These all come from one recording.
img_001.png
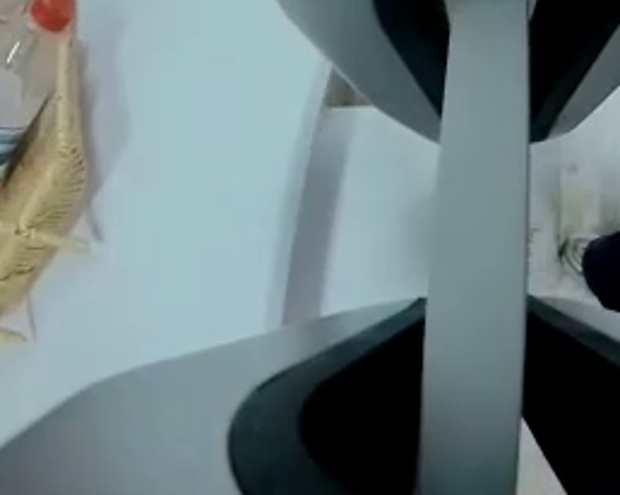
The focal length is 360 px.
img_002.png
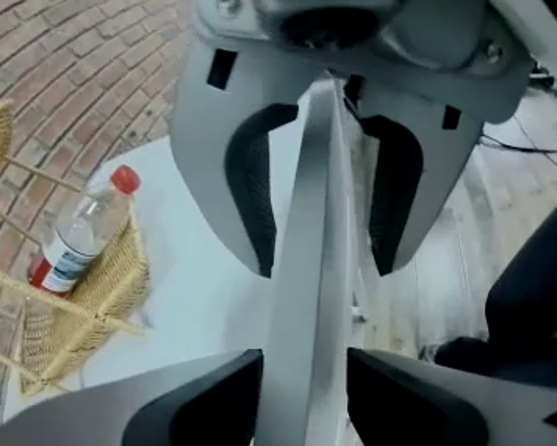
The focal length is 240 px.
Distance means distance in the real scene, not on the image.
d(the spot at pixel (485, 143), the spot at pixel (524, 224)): 540 millimeters
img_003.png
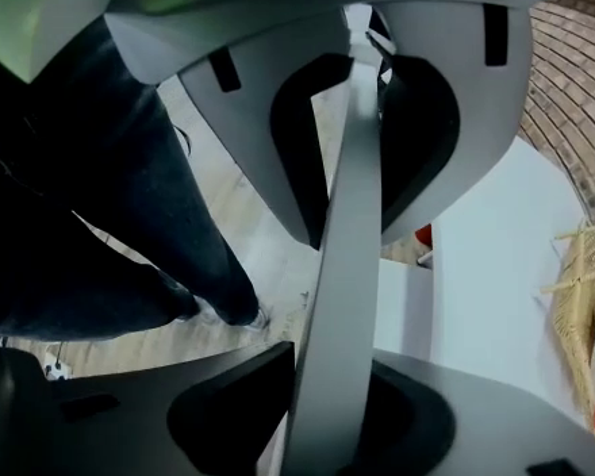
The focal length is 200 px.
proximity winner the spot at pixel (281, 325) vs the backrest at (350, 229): the backrest at (350, 229)
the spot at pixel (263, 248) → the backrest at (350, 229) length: 894 millimeters
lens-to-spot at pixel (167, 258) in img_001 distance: 237 millimeters
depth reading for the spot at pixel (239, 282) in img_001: 210 millimeters
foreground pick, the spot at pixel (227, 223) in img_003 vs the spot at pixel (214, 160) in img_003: the spot at pixel (227, 223) in img_003
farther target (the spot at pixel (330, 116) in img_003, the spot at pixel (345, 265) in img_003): the spot at pixel (330, 116) in img_003
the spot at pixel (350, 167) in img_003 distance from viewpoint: 84 millimeters
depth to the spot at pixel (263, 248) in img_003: 948 millimeters
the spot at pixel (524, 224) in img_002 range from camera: 717 millimeters
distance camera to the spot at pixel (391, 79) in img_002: 69 millimeters
